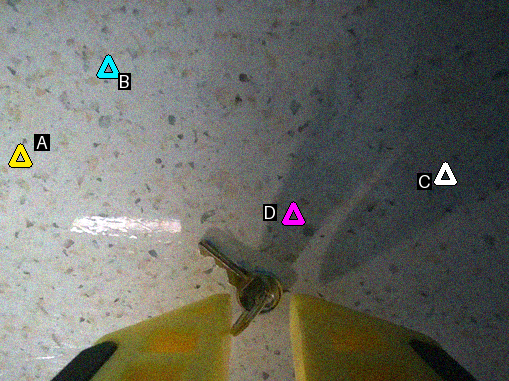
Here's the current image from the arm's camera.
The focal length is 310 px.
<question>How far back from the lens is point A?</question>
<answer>8.5 cm</answer>
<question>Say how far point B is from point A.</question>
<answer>3.7 cm</answer>
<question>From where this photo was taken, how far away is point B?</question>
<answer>7.6 cm</answer>
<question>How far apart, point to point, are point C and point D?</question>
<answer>4.1 cm</answer>
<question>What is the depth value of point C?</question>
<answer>8.1 cm</answer>
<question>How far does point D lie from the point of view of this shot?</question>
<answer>8.7 cm</answer>
